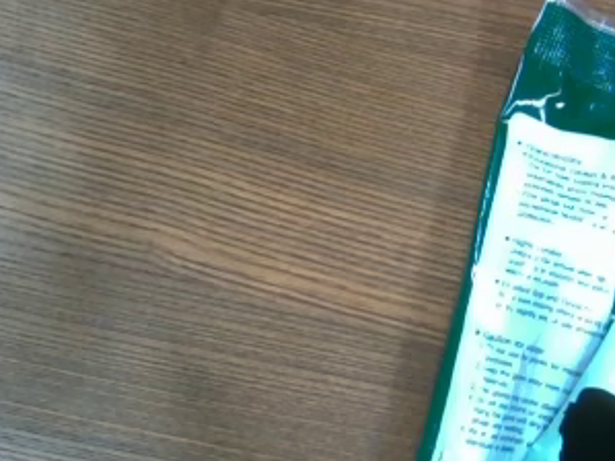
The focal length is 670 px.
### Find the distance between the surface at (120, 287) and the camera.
I'd estimate 23.3cm.

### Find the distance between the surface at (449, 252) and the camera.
I'd estimate 25.2cm.

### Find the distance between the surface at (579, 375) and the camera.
I'd estimate 24.3cm.

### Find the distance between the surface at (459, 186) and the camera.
I'd estimate 25.3cm.

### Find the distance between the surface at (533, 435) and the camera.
I'd estimate 23.9cm.

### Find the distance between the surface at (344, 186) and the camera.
I'd estimate 24.6cm.

